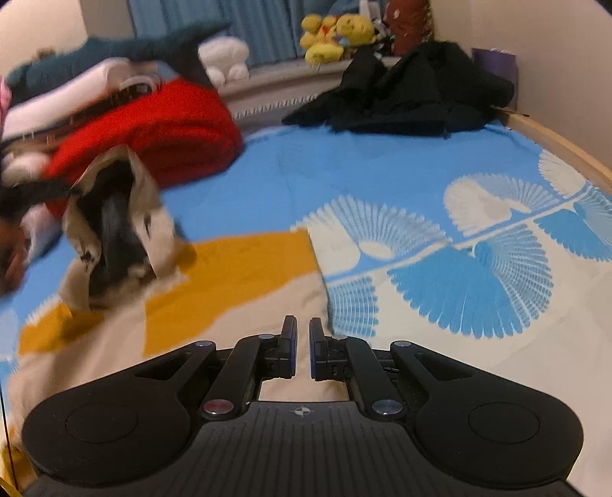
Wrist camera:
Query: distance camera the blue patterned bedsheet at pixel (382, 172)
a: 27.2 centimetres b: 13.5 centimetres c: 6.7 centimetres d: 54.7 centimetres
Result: d
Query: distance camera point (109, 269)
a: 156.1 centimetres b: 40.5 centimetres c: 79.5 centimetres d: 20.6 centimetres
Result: b
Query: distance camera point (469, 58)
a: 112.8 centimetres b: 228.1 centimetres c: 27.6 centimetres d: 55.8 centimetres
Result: d
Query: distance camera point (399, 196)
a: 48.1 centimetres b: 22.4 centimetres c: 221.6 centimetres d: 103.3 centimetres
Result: a
